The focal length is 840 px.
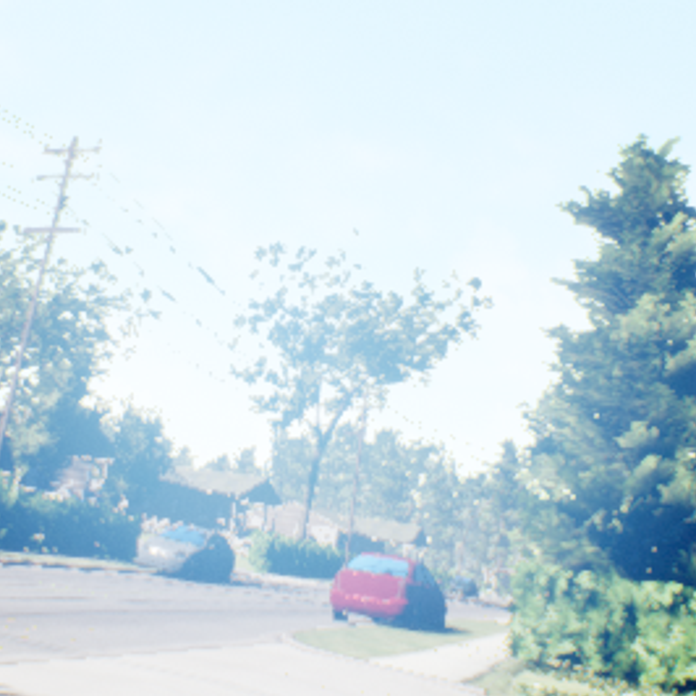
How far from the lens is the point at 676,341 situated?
64.2 ft

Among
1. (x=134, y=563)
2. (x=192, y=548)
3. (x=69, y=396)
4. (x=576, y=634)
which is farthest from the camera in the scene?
(x=69, y=396)

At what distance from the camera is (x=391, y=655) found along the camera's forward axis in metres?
12.9

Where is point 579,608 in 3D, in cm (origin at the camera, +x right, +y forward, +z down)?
(416, 1636, 476)

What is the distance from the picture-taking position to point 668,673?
1577cm

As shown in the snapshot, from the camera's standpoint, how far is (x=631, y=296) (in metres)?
19.7

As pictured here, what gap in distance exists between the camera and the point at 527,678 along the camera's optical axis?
45.9 ft

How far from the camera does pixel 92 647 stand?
29.5ft

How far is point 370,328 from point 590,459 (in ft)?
134

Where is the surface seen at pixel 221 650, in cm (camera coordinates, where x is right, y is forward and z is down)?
(-165, 1066, 376)

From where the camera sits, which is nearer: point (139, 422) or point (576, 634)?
point (576, 634)

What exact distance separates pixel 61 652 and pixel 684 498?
14.0 m

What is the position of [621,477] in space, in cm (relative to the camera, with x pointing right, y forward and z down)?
(588, 1934, 279)

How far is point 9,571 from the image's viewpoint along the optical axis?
17879mm

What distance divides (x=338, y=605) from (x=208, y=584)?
25.6 ft

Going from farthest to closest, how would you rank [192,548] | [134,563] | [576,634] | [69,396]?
[69,396], [134,563], [192,548], [576,634]

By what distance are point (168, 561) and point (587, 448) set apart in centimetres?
1362

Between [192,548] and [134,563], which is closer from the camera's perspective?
[192,548]

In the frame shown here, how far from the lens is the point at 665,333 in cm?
1926

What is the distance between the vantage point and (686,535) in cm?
1995

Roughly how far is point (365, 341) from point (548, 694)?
150 feet

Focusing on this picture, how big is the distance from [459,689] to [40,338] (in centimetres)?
2437
